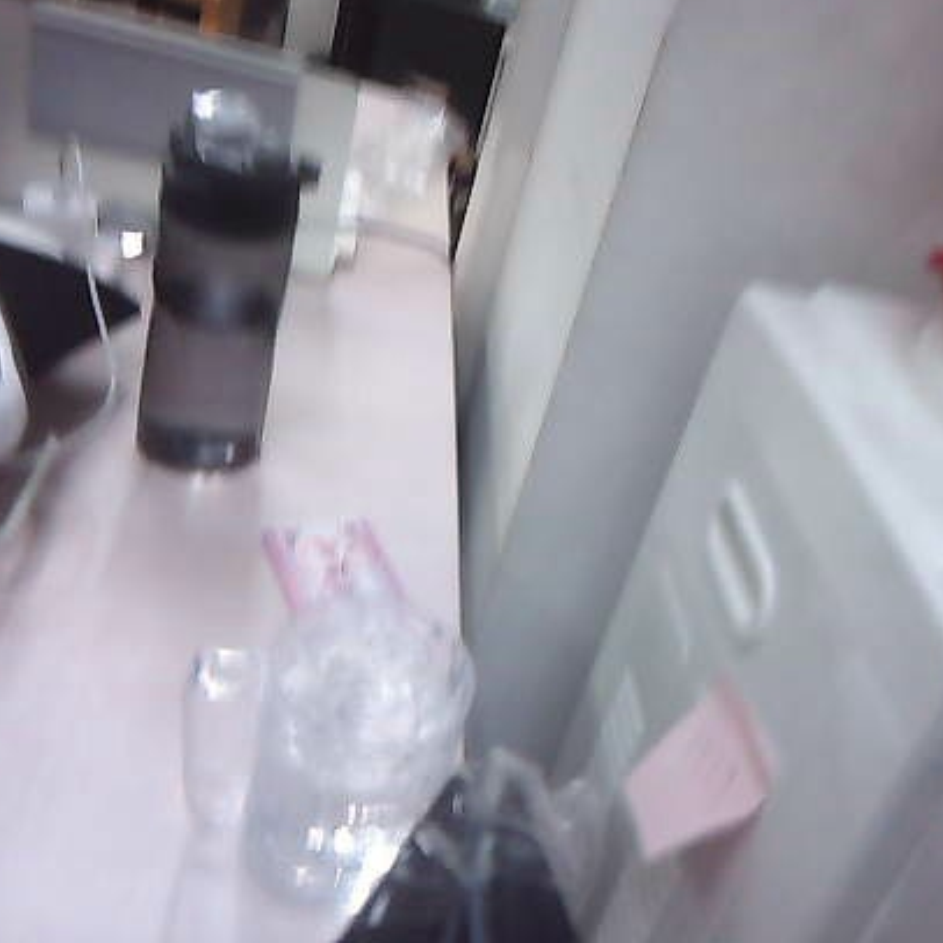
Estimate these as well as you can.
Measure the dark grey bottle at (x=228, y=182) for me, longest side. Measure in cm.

20.7 centimeters

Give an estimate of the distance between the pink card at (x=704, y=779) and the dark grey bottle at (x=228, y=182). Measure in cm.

36.6 centimeters

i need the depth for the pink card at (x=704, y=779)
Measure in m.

0.457 meters

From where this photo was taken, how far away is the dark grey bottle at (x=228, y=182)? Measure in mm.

533 millimeters

